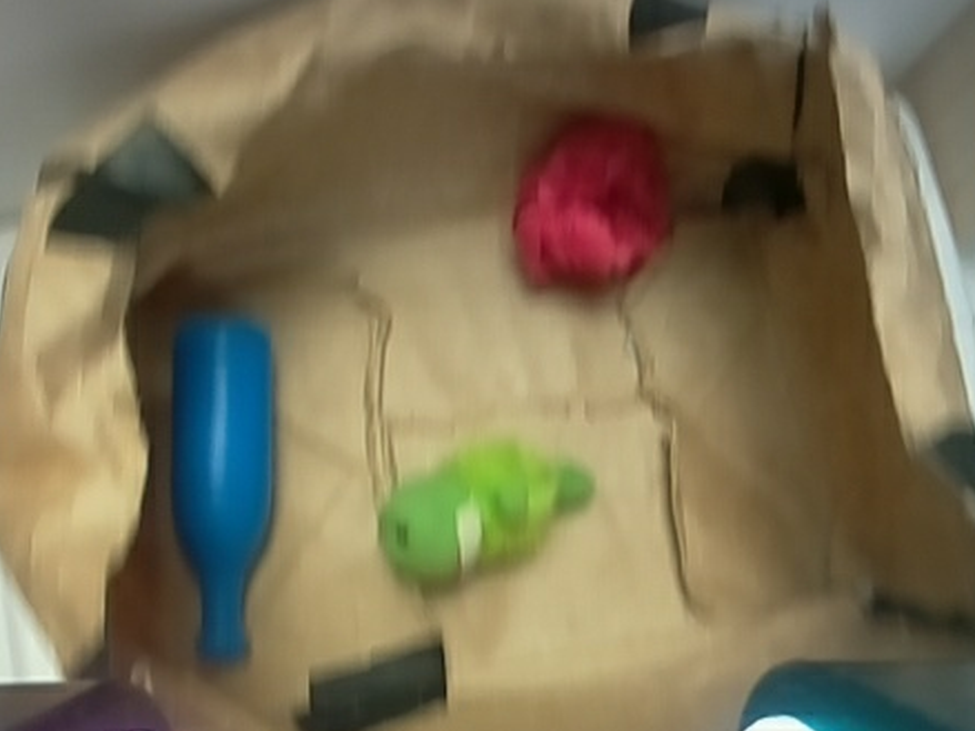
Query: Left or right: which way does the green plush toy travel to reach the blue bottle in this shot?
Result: Left
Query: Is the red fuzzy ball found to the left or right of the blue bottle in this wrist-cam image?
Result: Right
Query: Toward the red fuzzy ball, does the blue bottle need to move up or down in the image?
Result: Up
